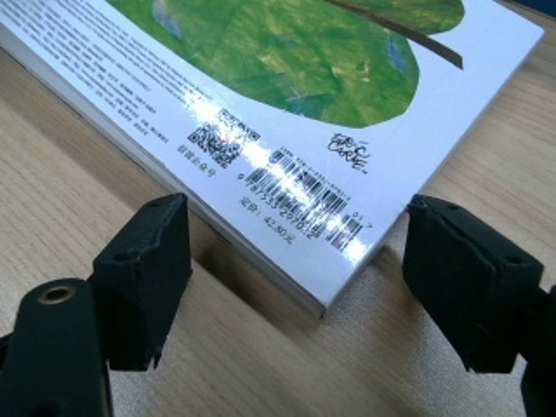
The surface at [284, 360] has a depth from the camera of 96 mm.
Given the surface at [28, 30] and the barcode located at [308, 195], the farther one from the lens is the surface at [28, 30].
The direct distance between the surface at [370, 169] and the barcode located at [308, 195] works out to 17 mm.
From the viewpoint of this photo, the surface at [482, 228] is 74 mm away.
